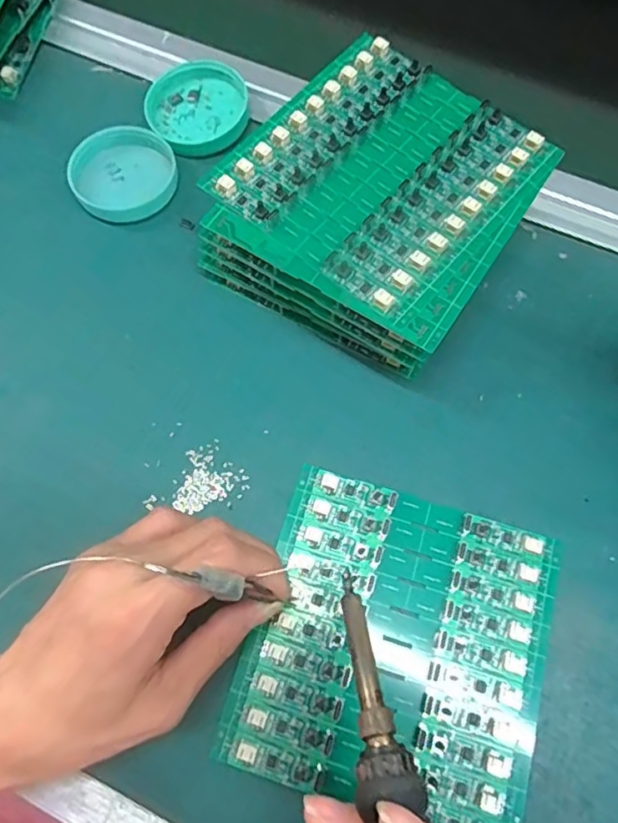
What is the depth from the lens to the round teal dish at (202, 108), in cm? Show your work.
Edge pixels: (143, 108), (249, 108)
Real span across the line of sight ~ 6.9 cm
Span in pixels = 249 - 143 = 106 px
Focal length ~ 580 px
Depth = focal length * real span / span in pixels = 580 * 6.9 / 106 = 37.8 cm
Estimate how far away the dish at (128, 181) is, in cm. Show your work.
Edge pixels: (66, 175), (178, 175)
Real span across the line of sight ~ 6.9 cm
Span in pixels = 178 - 66 = 112 px
Depth = focal length * real span / span in pixels = 580 * 6.9 / 112 = 35.7 cm
